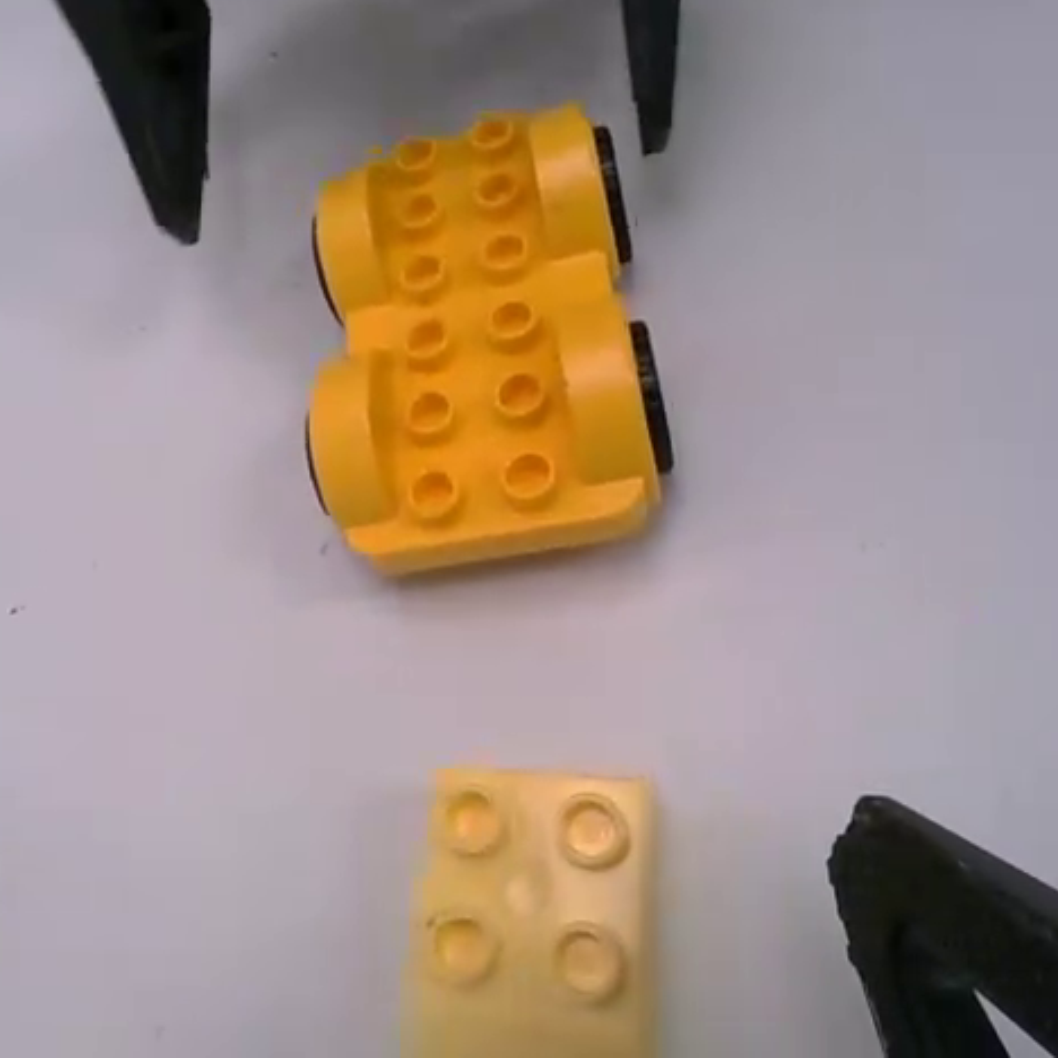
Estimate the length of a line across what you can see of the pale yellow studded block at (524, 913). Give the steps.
Actual size ~ 3.2 cm
Edges: (412, 913), (652, 913)
Apparent size = 652 - 412 = 240 px
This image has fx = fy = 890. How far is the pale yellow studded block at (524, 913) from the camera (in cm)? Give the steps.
Depth = focal length * actual size / apparent size = 890 * 3.2 / 240 = 11.9 cm
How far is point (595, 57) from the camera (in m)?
0.212
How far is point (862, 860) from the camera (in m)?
0.090
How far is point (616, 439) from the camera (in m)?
0.138
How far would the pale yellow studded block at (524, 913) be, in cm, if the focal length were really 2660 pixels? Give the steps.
Depth = focal length * actual size / apparent size = 2660 * 3.2 / 240 = 35.5 cm
